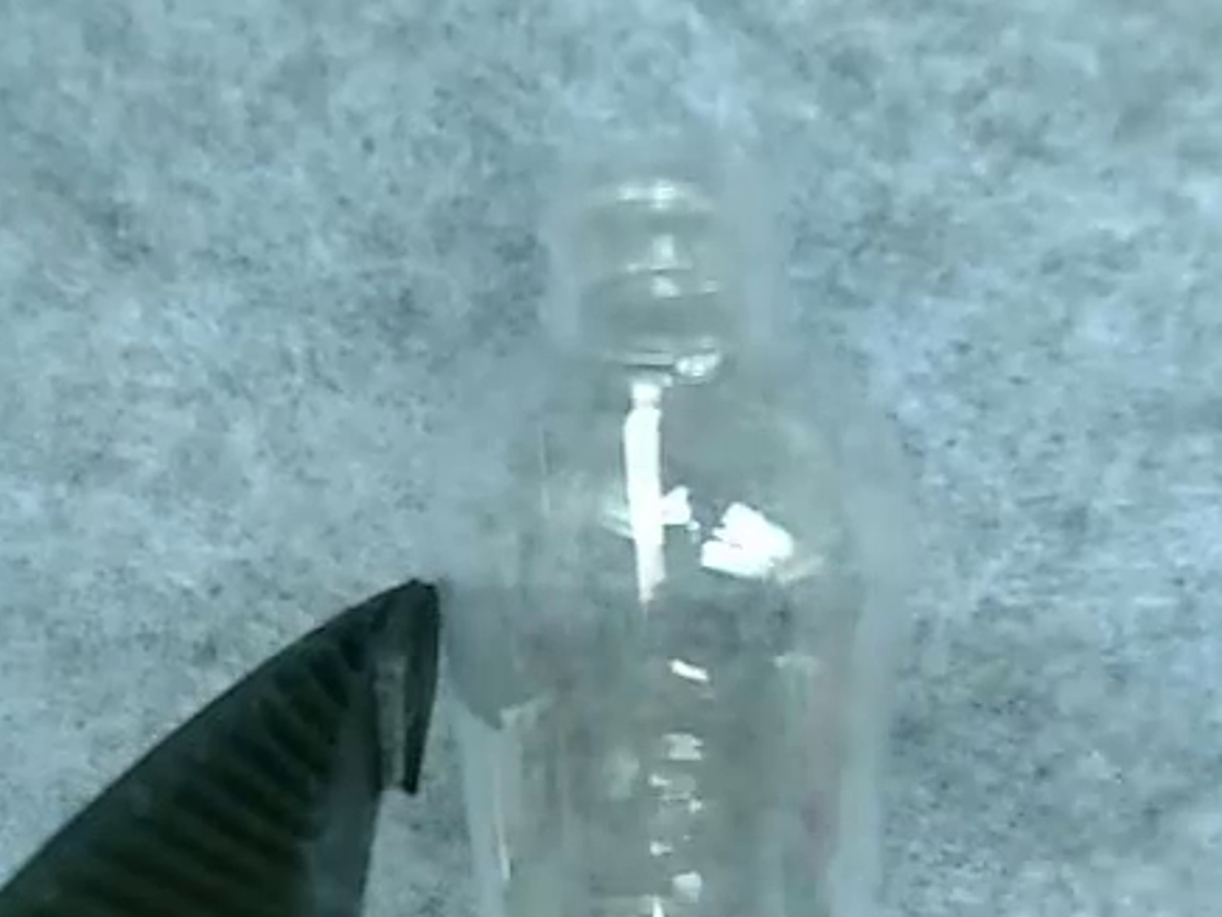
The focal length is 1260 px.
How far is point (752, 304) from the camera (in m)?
0.123
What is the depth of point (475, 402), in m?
0.132
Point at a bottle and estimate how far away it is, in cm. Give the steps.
Pixel: (674, 618)
Endpoints: (454, 593), (896, 623)
Span in pixels = √((896 - 454)² + (623 - 593)²) = 443 px
True span ≈ 4.7 cm
Depth = focal length × true span / span in pixels = 1260 × 4.7 / 443 = 13.4 cm
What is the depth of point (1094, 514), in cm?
12.9
